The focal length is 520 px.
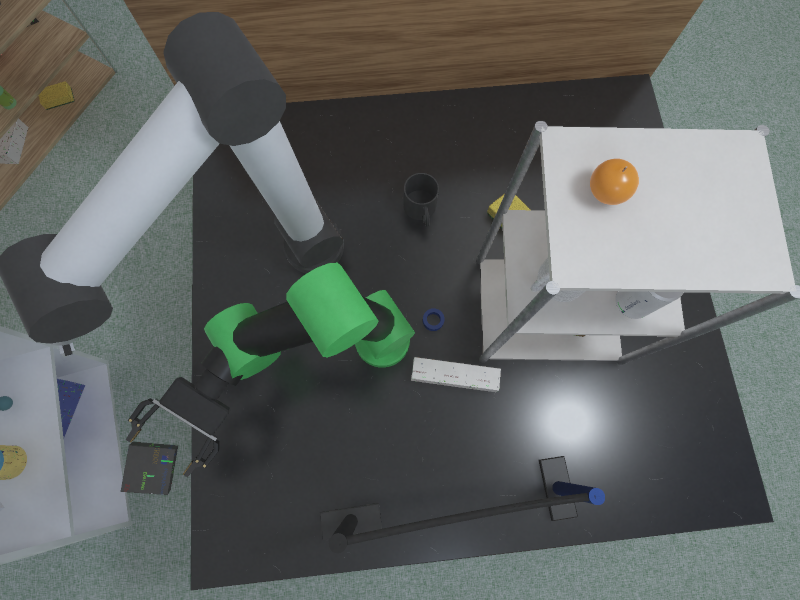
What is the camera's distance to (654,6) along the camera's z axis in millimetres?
1196

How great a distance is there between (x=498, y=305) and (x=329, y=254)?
0.410 metres

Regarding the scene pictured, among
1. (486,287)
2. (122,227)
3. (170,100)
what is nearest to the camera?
(170,100)

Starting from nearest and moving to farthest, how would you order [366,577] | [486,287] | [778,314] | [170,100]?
[170,100]
[486,287]
[366,577]
[778,314]

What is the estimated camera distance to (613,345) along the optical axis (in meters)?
1.203

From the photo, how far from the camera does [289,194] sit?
36.20 inches

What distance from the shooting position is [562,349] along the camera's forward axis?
1.199 metres

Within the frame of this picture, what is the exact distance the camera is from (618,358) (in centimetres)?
119.5

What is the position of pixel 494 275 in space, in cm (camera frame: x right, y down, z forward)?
(22.4, -5.8, 124.6)

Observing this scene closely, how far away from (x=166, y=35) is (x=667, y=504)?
147.3cm

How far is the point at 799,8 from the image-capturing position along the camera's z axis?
2.288m

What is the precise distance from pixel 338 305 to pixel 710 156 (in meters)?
0.560

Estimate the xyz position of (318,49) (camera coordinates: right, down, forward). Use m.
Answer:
(-0.189, -0.580, 1.216)

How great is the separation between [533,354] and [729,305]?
1.148m

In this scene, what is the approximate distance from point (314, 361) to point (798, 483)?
1678mm

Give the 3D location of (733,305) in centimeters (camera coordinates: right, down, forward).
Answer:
(121.3, 2.0, 190.8)

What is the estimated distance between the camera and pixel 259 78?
626 mm

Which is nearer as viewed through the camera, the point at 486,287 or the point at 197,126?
the point at 197,126

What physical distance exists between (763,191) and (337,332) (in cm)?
61.5

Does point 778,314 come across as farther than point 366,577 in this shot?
Yes

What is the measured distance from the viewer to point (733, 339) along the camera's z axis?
6.144 ft

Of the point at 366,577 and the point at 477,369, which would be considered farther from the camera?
the point at 366,577

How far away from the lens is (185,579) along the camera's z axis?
5.366ft
